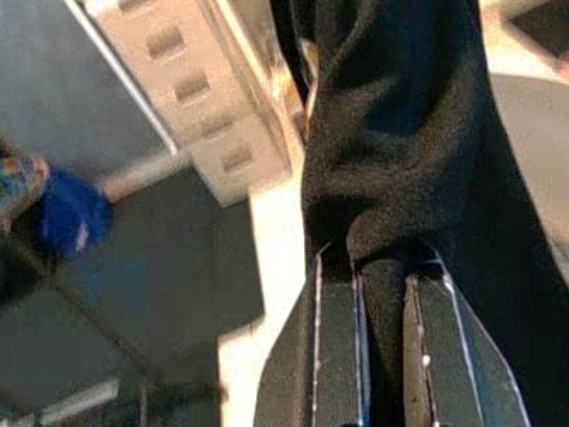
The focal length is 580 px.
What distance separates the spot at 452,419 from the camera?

6.5 cm

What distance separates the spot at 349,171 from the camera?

9.5 cm

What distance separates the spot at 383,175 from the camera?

9.5 cm

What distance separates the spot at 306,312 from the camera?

7.8 cm

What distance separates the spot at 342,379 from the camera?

6.9 cm

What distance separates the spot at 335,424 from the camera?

6.5 cm

